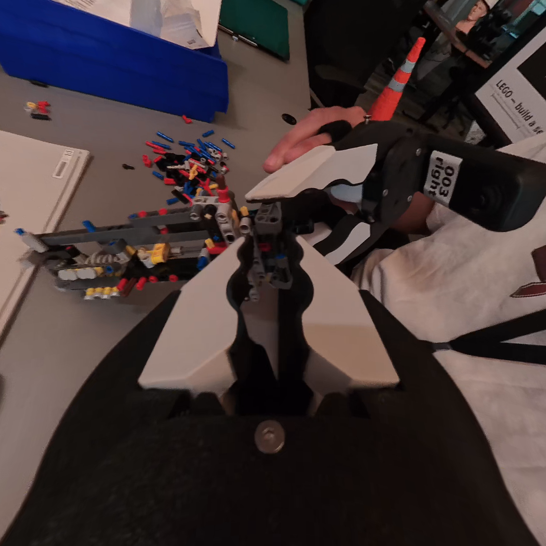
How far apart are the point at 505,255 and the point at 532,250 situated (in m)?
0.020

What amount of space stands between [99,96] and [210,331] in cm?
45.7

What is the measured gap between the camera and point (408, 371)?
67mm

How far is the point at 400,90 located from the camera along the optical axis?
67.69 inches

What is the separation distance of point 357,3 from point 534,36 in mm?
744

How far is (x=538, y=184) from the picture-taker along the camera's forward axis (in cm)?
14.1

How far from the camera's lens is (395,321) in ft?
0.270

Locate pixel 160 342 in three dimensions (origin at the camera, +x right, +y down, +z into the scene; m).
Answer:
(-0.034, 0.021, 0.074)

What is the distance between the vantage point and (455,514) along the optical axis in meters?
0.041

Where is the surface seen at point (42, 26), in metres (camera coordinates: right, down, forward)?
(-0.264, -0.282, 0.271)

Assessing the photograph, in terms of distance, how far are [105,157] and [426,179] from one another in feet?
1.227

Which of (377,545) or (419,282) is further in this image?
(419,282)

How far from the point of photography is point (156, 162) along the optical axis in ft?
1.102

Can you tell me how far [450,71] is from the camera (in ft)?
9.095

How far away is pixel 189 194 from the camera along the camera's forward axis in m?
0.333

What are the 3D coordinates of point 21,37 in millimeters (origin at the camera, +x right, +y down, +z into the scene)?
(-295, -276, 278)

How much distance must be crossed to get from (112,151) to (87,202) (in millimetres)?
91

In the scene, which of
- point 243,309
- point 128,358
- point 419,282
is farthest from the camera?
point 419,282

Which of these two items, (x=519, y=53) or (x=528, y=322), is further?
(x=519, y=53)

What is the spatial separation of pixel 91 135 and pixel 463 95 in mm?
774

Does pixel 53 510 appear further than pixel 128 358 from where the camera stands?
No

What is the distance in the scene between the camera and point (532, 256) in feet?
0.767

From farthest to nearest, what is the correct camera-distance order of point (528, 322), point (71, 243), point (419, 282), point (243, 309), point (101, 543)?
point (419, 282), point (243, 309), point (528, 322), point (71, 243), point (101, 543)
